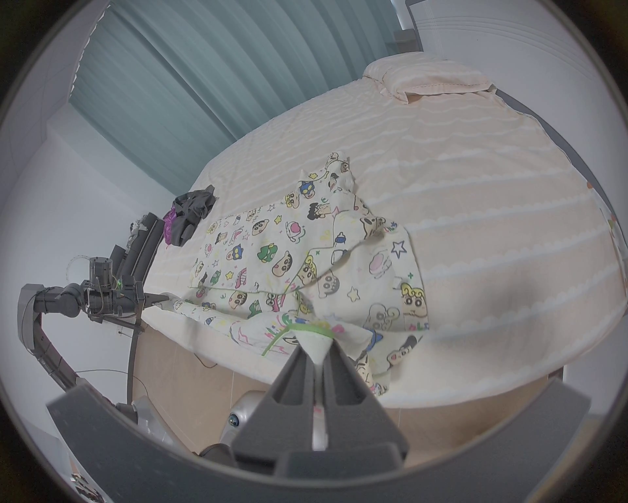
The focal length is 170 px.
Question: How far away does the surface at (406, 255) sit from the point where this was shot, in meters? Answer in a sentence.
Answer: The surface at (406, 255) has a depth from the camera of 0.217 metres.

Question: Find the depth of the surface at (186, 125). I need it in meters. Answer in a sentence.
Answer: In this image, the depth of the surface at (186, 125) is roughly 1.225 metres.

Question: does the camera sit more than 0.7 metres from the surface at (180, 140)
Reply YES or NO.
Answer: YES

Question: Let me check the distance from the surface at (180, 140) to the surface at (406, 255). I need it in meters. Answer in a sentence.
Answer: The surface at (180, 140) and the surface at (406, 255) sit about 2.332 metres from each other.

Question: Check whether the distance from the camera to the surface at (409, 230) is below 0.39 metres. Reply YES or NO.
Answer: YES

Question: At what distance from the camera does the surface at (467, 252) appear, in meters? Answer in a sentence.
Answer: Measured from the camera, the surface at (467, 252) is 0.184 metres away.

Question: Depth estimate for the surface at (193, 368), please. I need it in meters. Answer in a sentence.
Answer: In camera coordinates, the surface at (193, 368) has a depth of 0.864 metres.

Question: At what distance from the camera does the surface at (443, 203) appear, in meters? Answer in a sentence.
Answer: The surface at (443, 203) has a depth from the camera of 0.230 metres.

